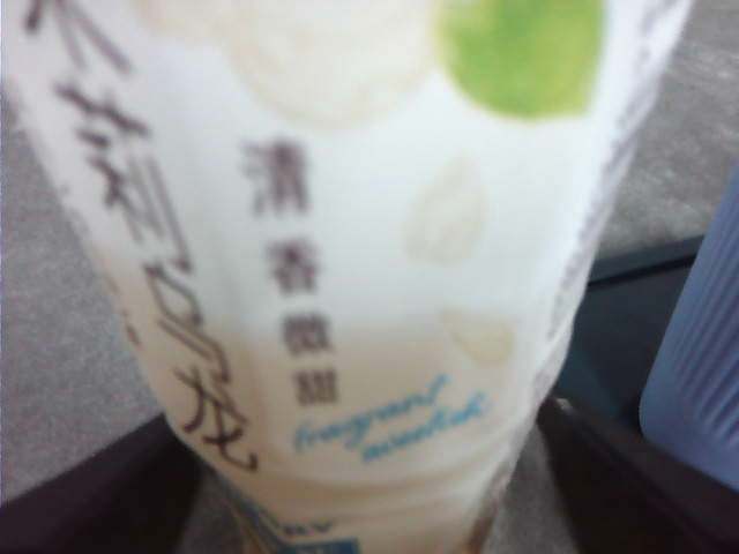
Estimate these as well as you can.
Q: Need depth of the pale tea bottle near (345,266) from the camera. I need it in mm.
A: 44 mm.
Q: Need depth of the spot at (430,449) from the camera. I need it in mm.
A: 61 mm.
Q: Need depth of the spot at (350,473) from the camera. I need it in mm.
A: 60 mm.
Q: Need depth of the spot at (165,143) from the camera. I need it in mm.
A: 38 mm.
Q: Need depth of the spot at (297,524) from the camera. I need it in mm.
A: 70 mm.
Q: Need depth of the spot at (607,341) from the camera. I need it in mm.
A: 202 mm.
